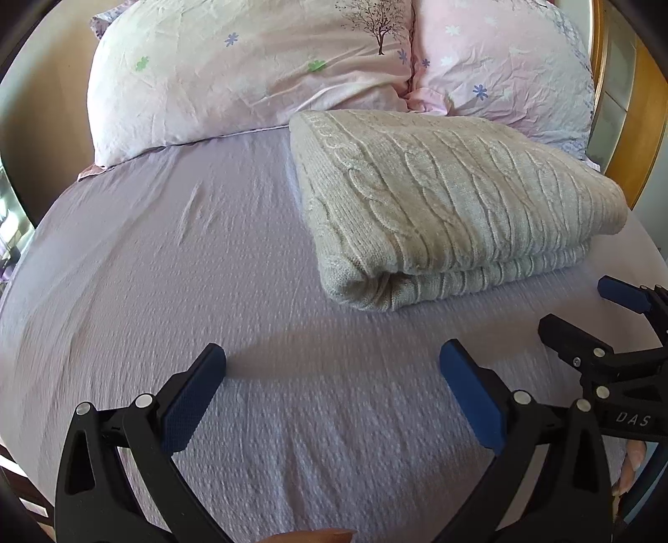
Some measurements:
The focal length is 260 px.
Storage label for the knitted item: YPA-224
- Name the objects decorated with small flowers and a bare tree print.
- They are pillows.
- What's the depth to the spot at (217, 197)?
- 19.9 cm from the camera.
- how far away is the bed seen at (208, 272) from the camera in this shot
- Approximately 14.8 cm.
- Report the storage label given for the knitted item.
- The storage label for the knitted item is YPA-224.
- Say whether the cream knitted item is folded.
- Yes, it is folded.
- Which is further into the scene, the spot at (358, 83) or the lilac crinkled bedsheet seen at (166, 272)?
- The spot at (358, 83) is further away.
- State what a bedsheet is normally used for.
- It is used to cover a mattress so that people can sleep on a clean, comfortable surface.
